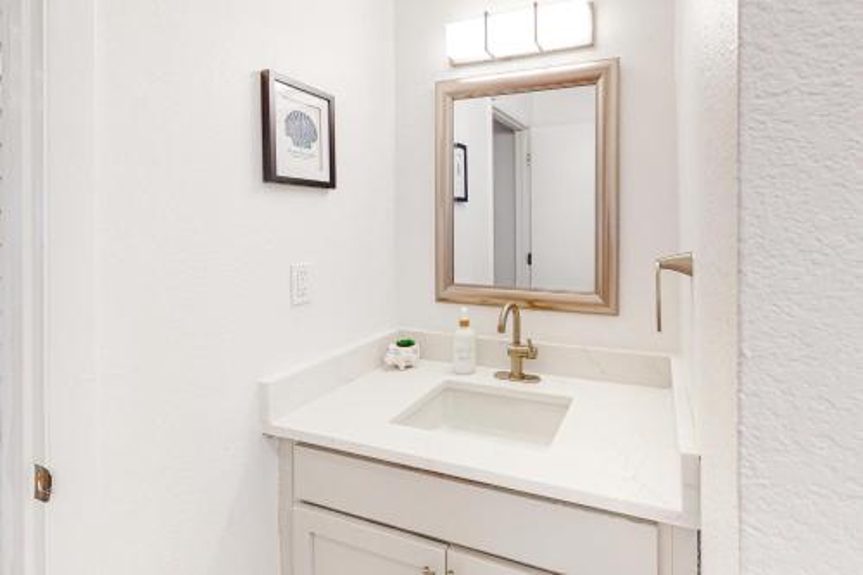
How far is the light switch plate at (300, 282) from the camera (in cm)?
130.0
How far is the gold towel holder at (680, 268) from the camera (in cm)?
97.9
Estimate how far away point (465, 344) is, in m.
1.55
